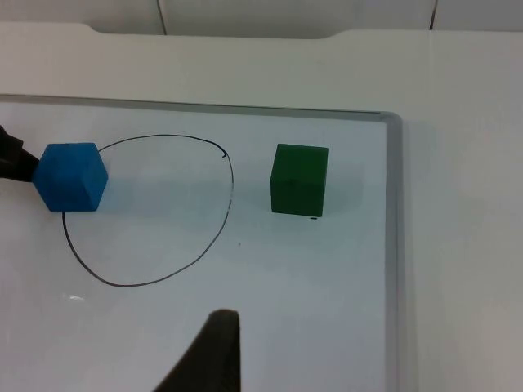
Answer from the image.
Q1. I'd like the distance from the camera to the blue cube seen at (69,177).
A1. 0.473m or so.

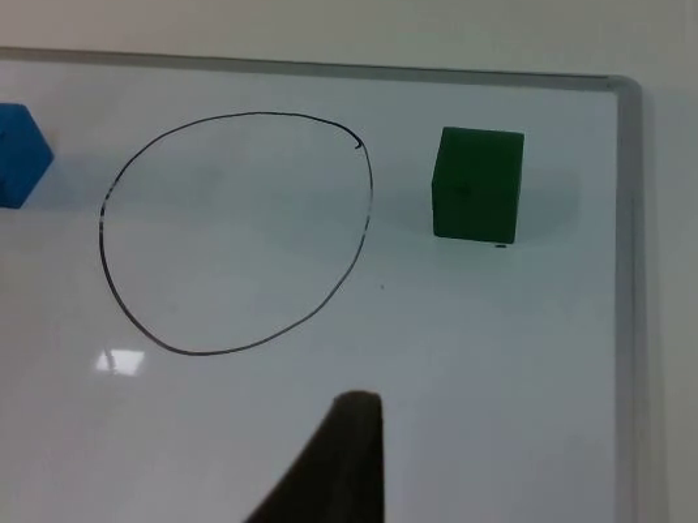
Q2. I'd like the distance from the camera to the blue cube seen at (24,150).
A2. 0.537m or so.

